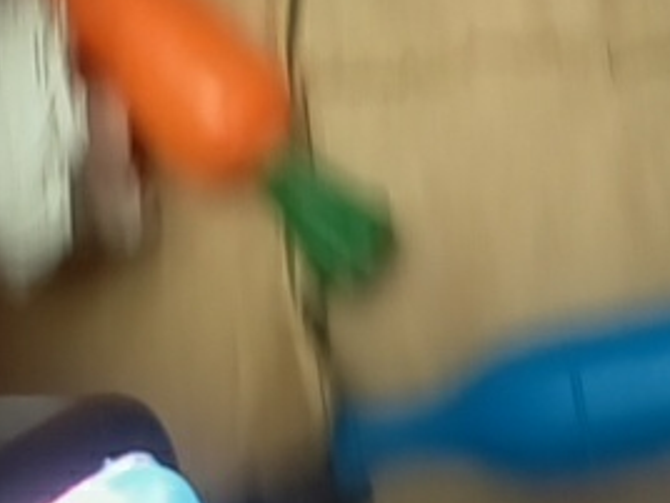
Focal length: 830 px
Is it more than 100 millimetres from the camera to the point at (331, 38)? -> Yep.
Is it more than 300 millimetres from the camera to the point at (333, 371)? -> Nope.
Is it more than 100 millimetres from the camera to the point at (488, 419)? -> Yep.
Is it more than 100 millimetres from the camera to the point at (623, 248)? -> Yep.
Is it more than 80 millimetres from the camera to the point at (633, 241)? -> Yep.
